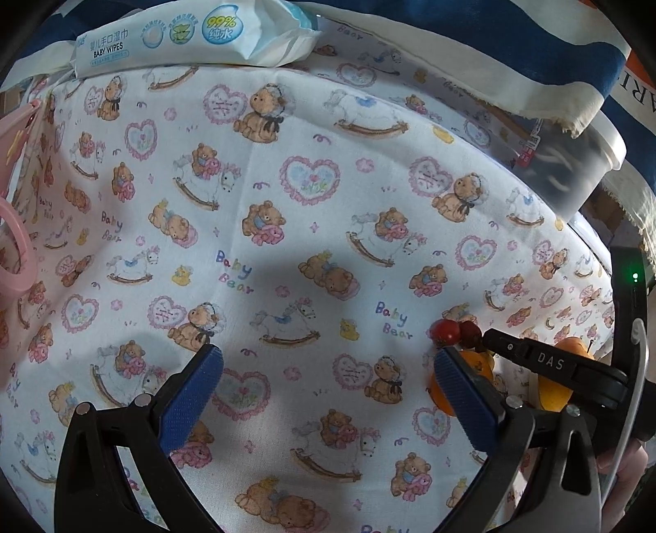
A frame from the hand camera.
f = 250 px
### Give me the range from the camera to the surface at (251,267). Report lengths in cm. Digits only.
18.3

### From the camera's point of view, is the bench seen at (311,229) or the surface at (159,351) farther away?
bench seen at (311,229)

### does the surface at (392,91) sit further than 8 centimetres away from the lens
Yes

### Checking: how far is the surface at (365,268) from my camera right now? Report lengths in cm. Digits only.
18.5

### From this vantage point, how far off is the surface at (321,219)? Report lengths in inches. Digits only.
6.4

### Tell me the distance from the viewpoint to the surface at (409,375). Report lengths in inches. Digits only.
6.7

